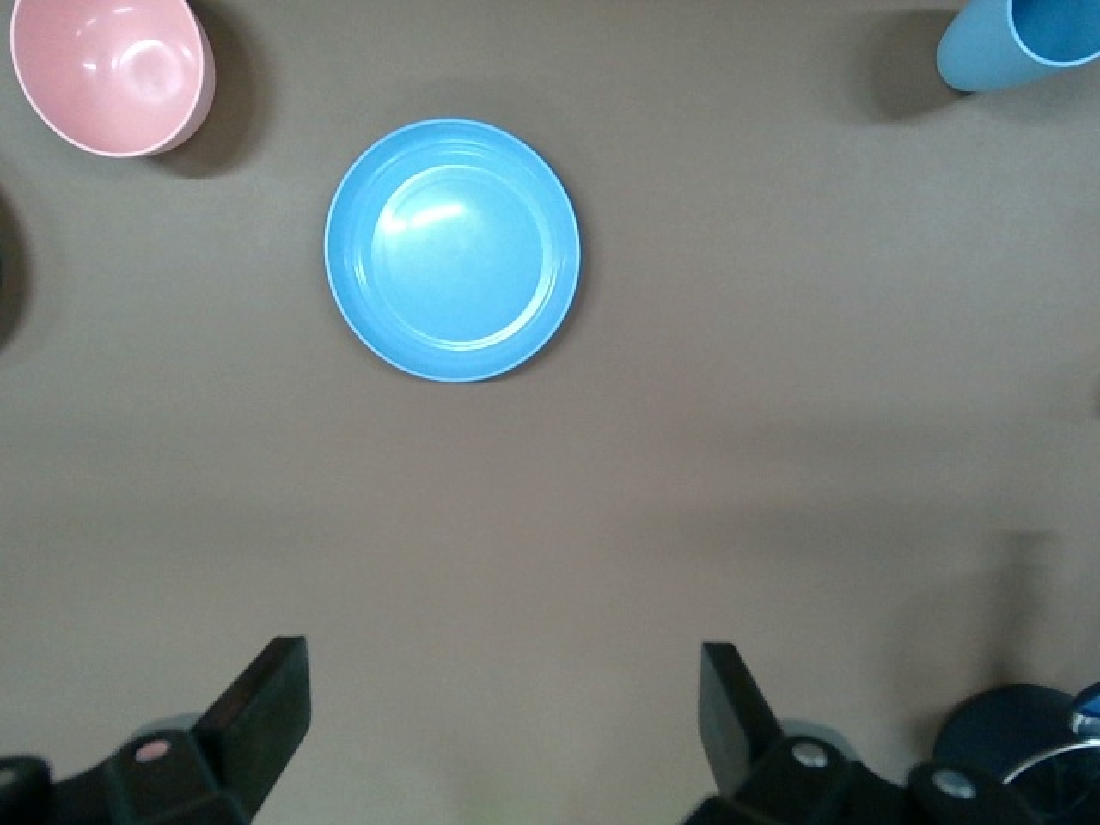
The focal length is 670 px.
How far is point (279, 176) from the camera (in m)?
0.53
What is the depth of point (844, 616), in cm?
58.7
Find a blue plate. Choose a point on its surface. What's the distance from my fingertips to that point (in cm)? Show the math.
Where the fingertips would meet: at (510, 657), depth ≈ 16.4 cm
Blue plate: at (454, 248), depth ≈ 52.7 cm
Ahead = object depth − fingertip depth = 52.7 − 16.4 = 36.3 cm
Right of the fingertips ≈ -6.8 cm
Down from the fingertips ≈ -19.2 cm
Straight-line distance = √(ahead² + right² + down²) = √(36.3² + (-6.8)² + (-19.2)²) = 41.6 cm
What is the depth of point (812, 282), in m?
0.53
